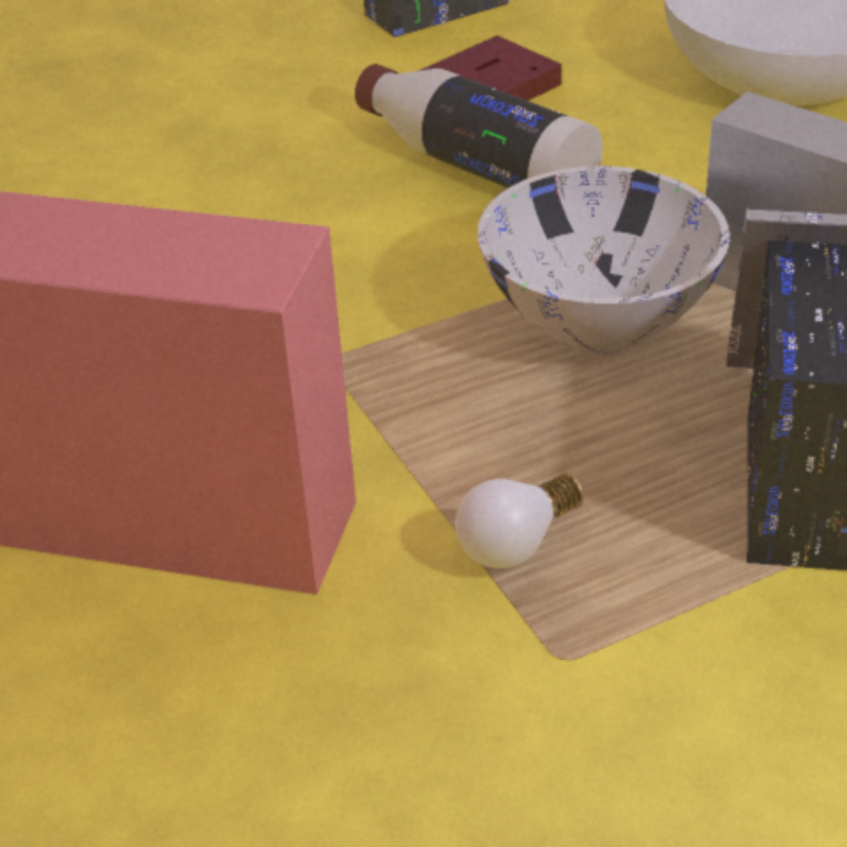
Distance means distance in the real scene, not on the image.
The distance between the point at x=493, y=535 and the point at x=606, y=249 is 23.4 cm.
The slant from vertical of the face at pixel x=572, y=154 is 0 deg.
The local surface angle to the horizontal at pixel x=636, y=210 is 63 deg.
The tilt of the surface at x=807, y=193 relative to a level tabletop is 90 deg.
